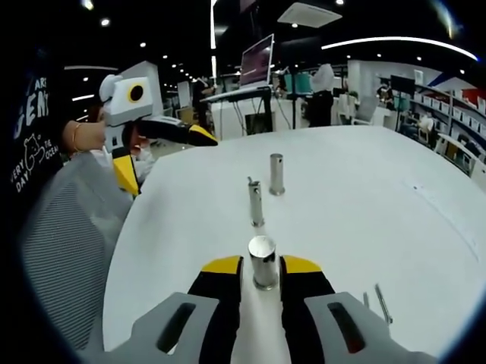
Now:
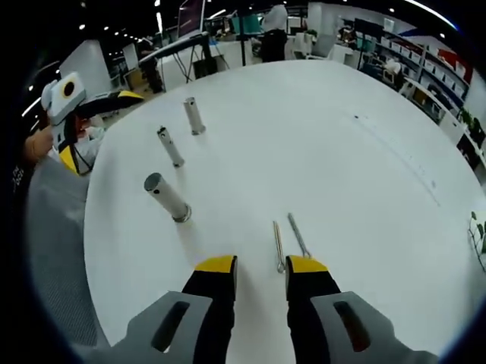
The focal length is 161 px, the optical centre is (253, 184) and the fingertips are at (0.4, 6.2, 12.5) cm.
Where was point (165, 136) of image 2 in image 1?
[258, 191]
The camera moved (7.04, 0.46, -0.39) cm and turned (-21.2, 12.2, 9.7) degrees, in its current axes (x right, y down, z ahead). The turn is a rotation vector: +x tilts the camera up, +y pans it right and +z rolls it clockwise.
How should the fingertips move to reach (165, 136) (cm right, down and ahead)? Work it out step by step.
Match in image 1: (258, 191)
Lens distortion: too large to triangulate
Depth ≈ 16.8 cm
Right of the camera ≈ -10.7 cm
Down from the camera ≈ -6.0 cm
From the fingertips = (right, down, depth) − fingertips = (-10.7, -6.0, 16.8) − (0.4, 6.2, 12.5) = (-11.1, -12.2, 4.3) cm
Between the fingers? no
